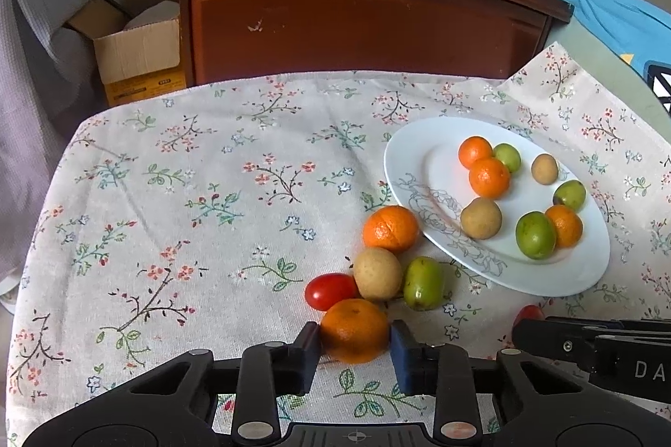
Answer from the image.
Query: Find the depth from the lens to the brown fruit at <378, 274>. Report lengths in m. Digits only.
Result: 0.182
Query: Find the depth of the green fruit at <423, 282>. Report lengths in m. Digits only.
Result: 0.185
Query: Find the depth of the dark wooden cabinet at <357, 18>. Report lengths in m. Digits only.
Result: 0.307
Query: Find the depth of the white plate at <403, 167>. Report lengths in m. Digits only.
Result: 0.258
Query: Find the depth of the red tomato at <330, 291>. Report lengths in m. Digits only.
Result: 0.177
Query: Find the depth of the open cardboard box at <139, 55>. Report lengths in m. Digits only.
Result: 0.343
